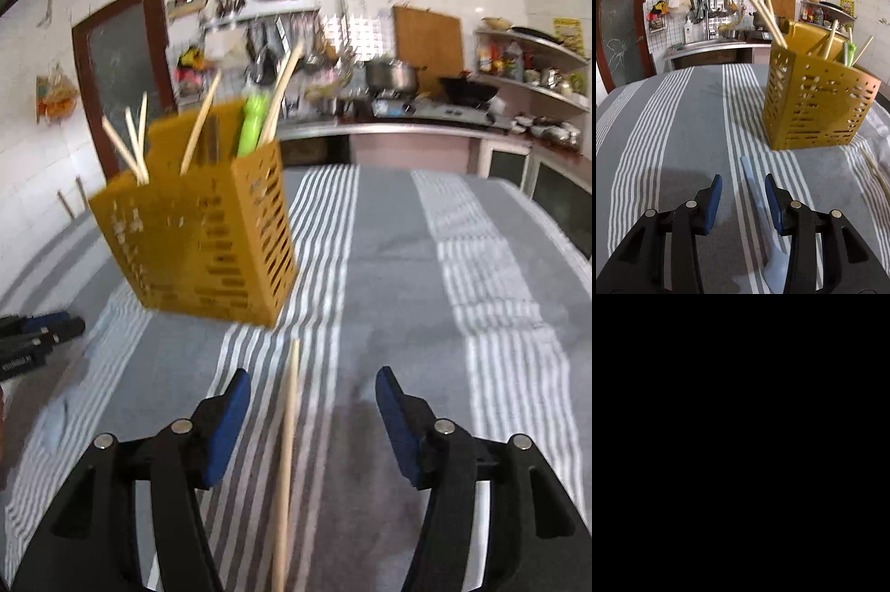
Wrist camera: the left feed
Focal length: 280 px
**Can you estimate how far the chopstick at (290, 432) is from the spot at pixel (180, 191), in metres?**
0.158 metres

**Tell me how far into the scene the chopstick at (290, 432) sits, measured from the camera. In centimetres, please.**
15.1 centimetres

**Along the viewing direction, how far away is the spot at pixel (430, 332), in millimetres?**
185 millimetres

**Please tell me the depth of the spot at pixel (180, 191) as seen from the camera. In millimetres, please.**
152 millimetres

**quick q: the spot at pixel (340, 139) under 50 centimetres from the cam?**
no

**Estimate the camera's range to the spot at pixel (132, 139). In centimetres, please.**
20.4 centimetres

